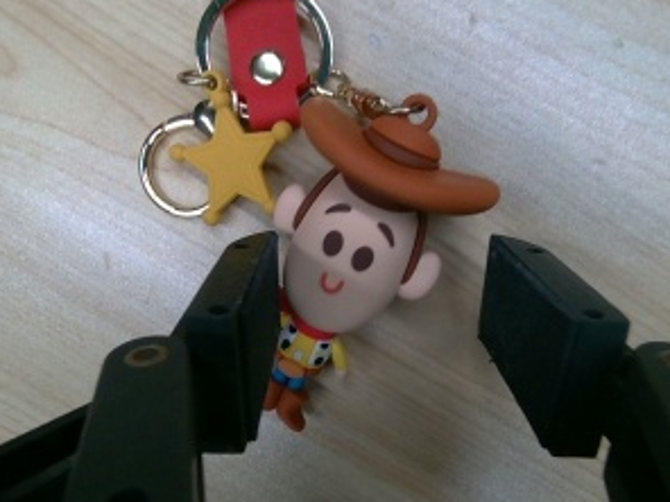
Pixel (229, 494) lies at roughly one hundred twenty-two millimetres from the camera.
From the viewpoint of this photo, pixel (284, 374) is one hundred two millimetres away.
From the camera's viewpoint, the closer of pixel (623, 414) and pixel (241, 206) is pixel (623, 414).
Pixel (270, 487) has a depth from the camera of one hundred twenty-one millimetres.
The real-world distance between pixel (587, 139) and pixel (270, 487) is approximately one hundred twelve millimetres.
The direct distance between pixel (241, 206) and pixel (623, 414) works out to eighty-seven millimetres.
